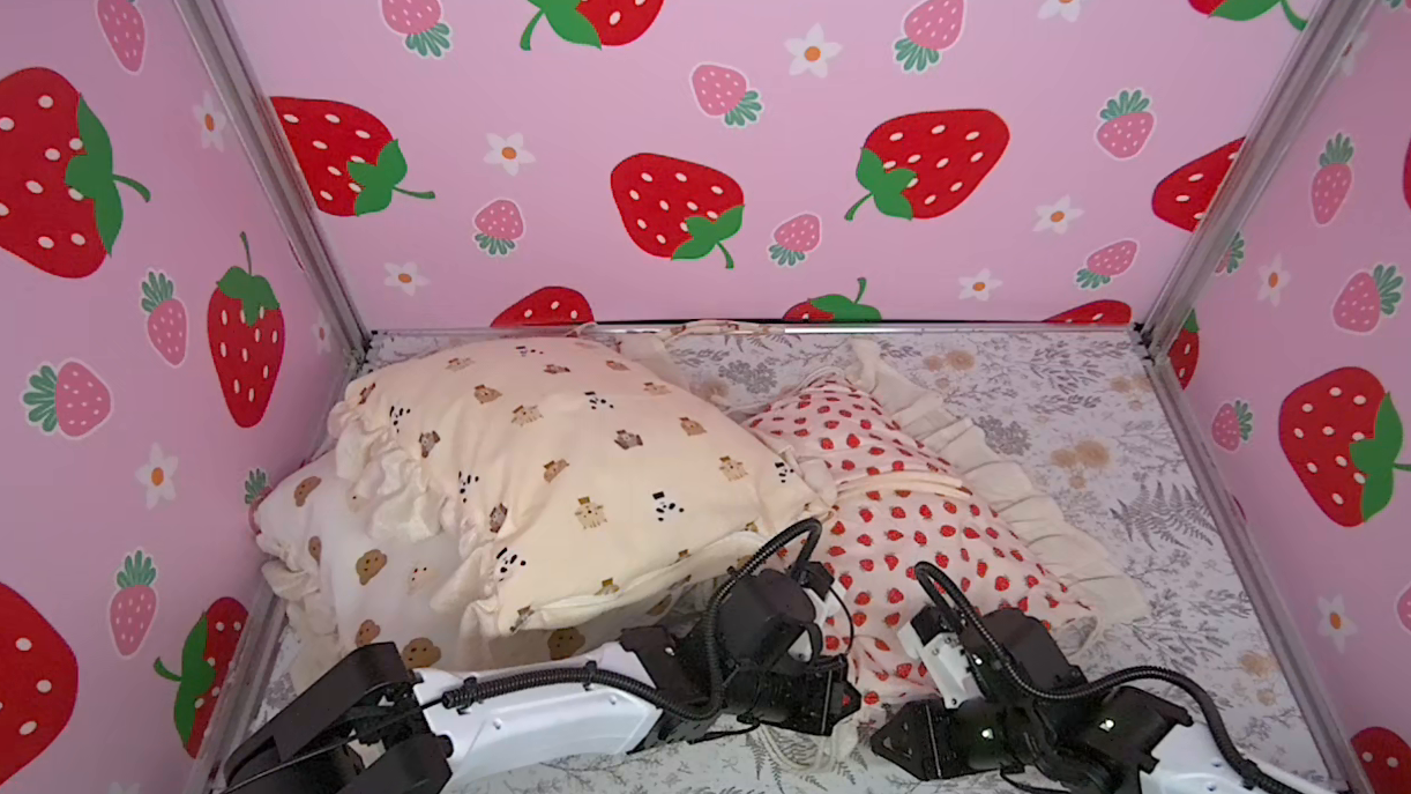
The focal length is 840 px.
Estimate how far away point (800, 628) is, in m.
0.657
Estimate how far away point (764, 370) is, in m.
1.202
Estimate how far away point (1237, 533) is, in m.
1.088
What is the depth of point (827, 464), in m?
0.975
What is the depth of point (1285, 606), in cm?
101.6
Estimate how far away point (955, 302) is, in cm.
125.7
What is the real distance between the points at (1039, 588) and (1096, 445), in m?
0.288
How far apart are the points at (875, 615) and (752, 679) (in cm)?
23.9
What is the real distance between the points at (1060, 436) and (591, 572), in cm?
69.2
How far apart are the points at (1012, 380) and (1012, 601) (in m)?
0.387
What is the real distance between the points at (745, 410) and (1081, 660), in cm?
50.7
